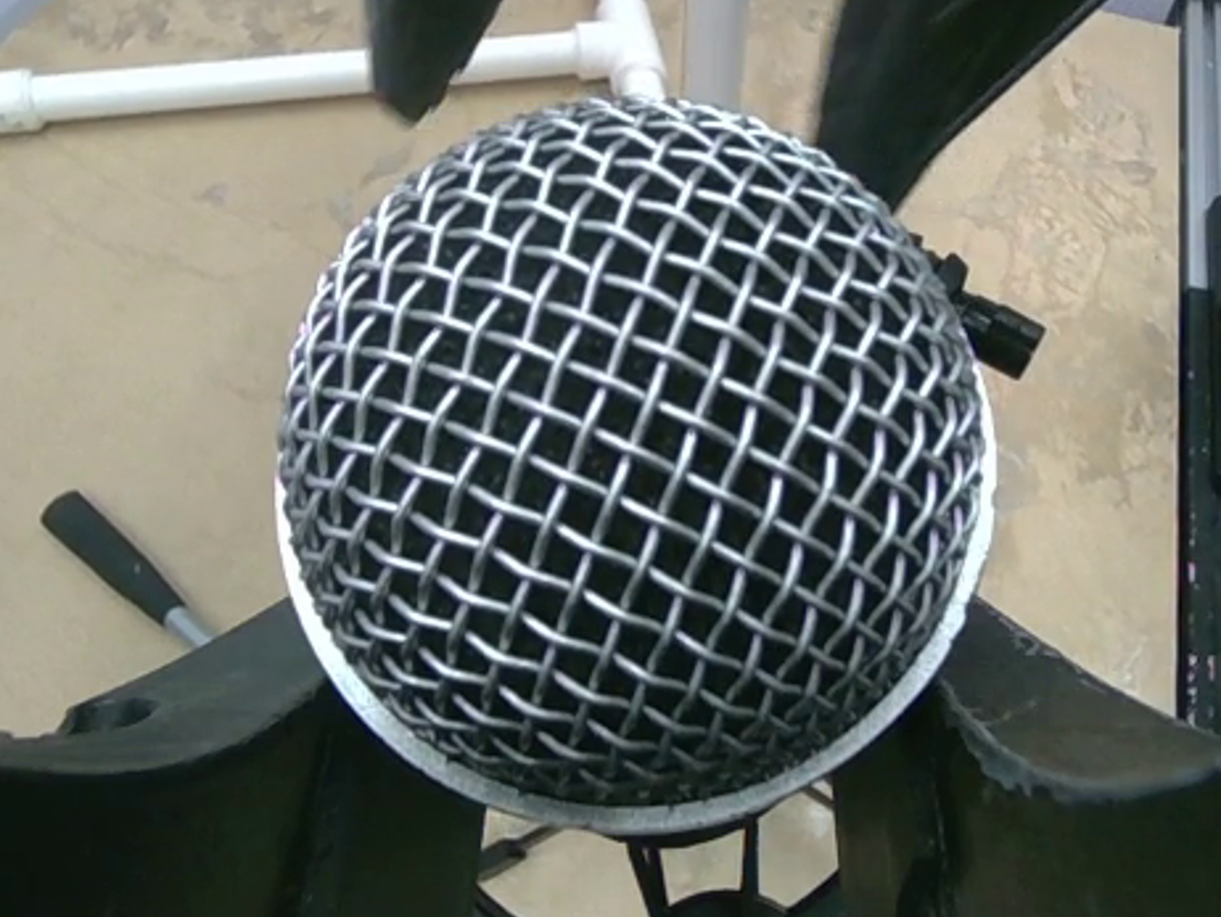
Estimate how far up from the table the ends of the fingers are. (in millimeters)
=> Roughly 332 mm
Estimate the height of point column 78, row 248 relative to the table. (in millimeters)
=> Roughly 0 mm
